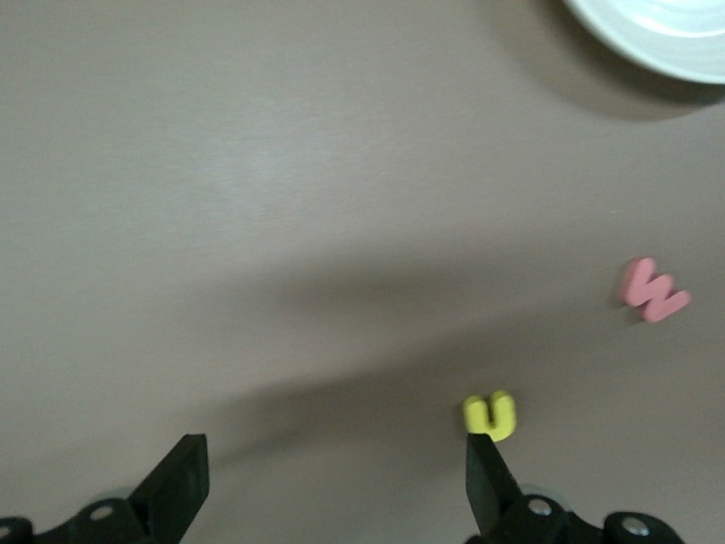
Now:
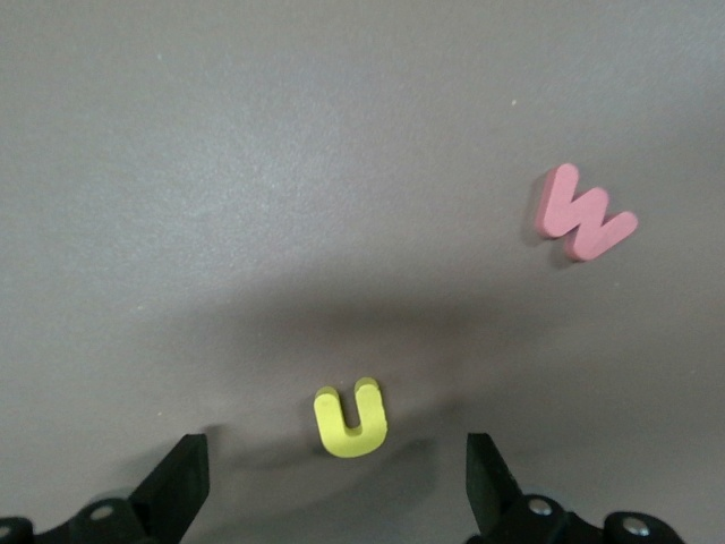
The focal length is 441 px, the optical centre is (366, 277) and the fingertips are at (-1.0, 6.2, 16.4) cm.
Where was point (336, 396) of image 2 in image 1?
[483, 403]
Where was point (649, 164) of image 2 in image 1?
[703, 259]
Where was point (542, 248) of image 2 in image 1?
[621, 310]
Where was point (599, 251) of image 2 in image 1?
[662, 316]
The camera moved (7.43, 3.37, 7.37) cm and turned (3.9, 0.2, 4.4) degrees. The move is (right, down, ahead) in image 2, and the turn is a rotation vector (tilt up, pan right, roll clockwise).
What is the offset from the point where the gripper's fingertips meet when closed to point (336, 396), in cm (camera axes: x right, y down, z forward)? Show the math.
Same point in image 1: (483, 403)
Lens distortion: small
Without the rotation = (483, 403) rotated by (-3.9, -0.2, -4.4) degrees = (495, 426)
Shift in x = 495 - 336 = 159 px
Pixels from centre = 495 - 366 = 129 px
Depth = (focal length * move right - pixels from centre * move ahead) / shift = (441 * 7.43 - 129 * 7.37) / 159 = (3276.63 - 950.73) / 159 = 2325.9 / 159 = 14.6 cm
Right of the camera = (x - centre x) * depth / focal length = (336 - 366) * 14.6 / 441 = -1.0 cm
Down from the camera = (y - centre y) * depth / focal length = (396 - 277) * 14.6 / 441 = 3.9 cm
Offset = (right, down, depth) - fingertips = (-1.0, 3.9, 14.6) - (-1.0, 6.2, 16.4) = (0.0, -2.3, -1.8) cm
Between the fingers? no
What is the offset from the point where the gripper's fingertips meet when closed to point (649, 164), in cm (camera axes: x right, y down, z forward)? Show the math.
Same point in image 1: (703, 259)
Lens distortion: small
Without the rotation = (703, 259) rotated by (-3.9, -0.2, -4.4) degrees = (699, 263)
Shift in y = 263 - 164 = 99 px
Pixels from centre = 263 - 277 = -14 px
Depth = (focal length * move down - pixels from centre * move ahead) / shift = (441 * 3.37 - (-14) * 7.37) / 99 = (1486.17 - (-103.18)) / 99 = 1589.35 / 99 = 16.1 cm
Right of the camera ~ 10.5 cm
Down from the camera ~ -4.1 cm
Offset = (right, down, depth) - fingertips = (10.5, -4.1, 16.1) - (-1.0, 6.2, 16.4) = (11.5, -10.3, -0.3) cm
Between the fingers? no
